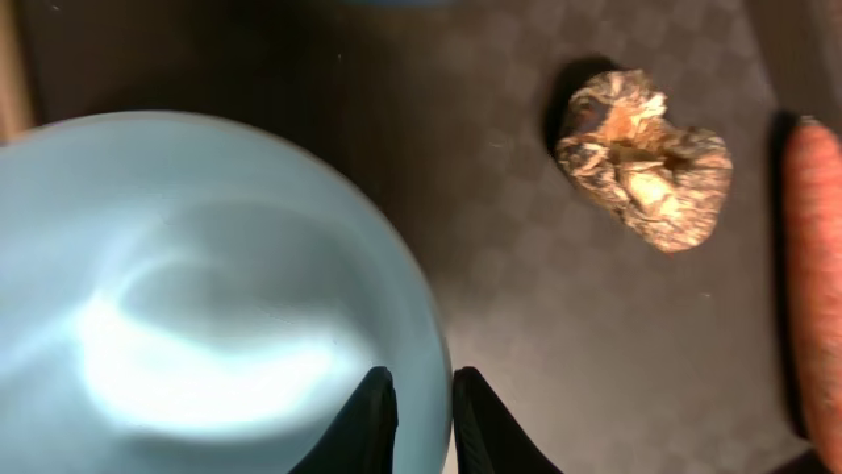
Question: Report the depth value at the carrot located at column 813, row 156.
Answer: 0.151 metres

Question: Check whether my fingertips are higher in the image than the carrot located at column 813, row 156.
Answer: no

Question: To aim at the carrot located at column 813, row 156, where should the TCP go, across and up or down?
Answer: 0.139 metres to the right, then 0.032 metres up

